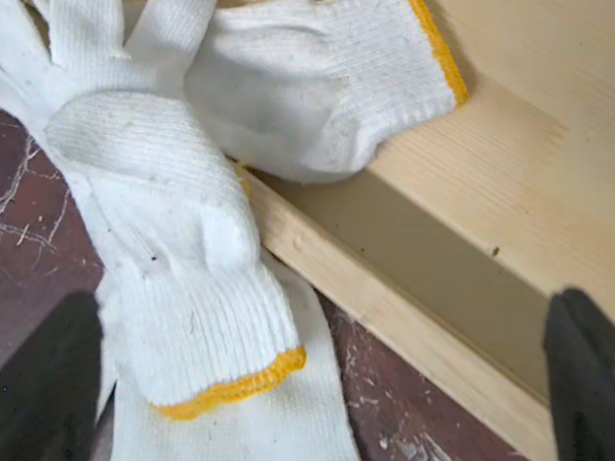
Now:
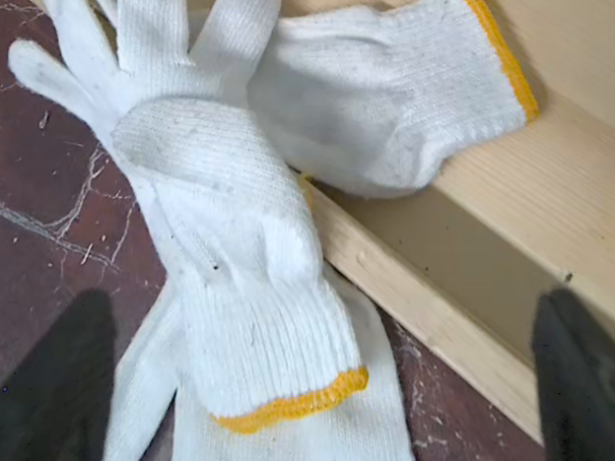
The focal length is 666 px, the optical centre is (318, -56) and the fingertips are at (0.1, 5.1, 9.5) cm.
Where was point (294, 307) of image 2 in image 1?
[232, 293]
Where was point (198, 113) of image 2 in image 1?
[134, 106]
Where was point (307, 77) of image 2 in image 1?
[245, 66]
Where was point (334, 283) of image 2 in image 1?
[271, 267]
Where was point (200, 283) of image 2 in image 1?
[138, 274]
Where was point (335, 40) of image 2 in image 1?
[272, 30]
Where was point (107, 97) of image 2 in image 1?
[40, 92]
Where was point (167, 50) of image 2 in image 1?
[101, 44]
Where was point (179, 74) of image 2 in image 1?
[115, 67]
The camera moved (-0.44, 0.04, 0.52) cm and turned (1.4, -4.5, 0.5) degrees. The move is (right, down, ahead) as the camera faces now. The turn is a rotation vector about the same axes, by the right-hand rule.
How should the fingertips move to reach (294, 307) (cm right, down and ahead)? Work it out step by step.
Match in image 1: (232, 293)
Lens distortion: small
Without the rotation = (232, 293) rotated by (-1.4, 4.5, -0.5) degrees = (287, 312)
Parallax in x = 287 - 294 = -7 px, too small to triangulate
Estimated depth ≈ 25.9 cm
Right of the camera ≈ -0.9 cm
Down from the camera ≈ 13.2 cm
From the fingertips = (right, down, depth) - fingertips = (-0.9, 13.2, 25.9) - (0.1, 5.1, 9.5) = (-1.0, 8.1, 16.4) cm
Between the fingers? no
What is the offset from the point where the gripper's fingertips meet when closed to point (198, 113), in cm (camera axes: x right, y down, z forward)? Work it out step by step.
Match in image 1: (134, 106)
Lens distortion: small
Without the rotation = (134, 106) rotated by (-1.4, 4.5, -0.5) degrees = (190, 122)
Parallax in y = 122 - 113 = 9 px, too small to triangulate
Estimated depth ≈ 26.6 cm
Right of the camera ≈ -4.8 cm
Down from the camera ≈ 6.3 cm
From the fingertips = (right, down, depth) - fingertips = (-4.8, 6.3, 26.6) - (0.1, 5.1, 9.5) = (-4.9, 1.2, 17.1) cm
Between the fingers? no
